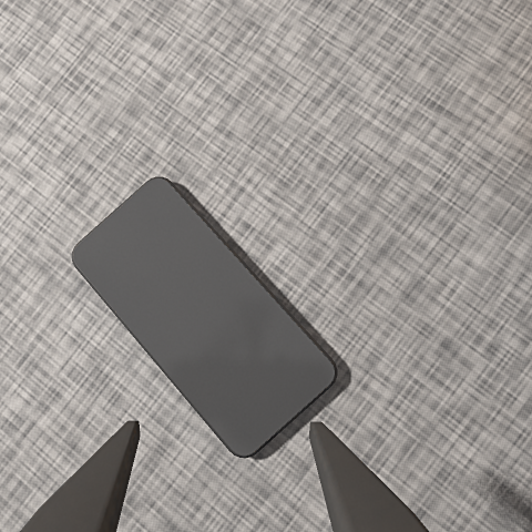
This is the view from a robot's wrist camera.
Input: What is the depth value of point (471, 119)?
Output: approximately 24.6 cm
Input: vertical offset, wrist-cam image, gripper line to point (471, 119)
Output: 8.0 cm up
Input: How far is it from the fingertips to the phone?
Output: approximately 11.0 cm
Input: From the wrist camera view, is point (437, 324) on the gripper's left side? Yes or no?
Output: no
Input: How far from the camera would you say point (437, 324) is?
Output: approximately 23.6 cm
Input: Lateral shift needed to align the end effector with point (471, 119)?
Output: 13.4 cm right
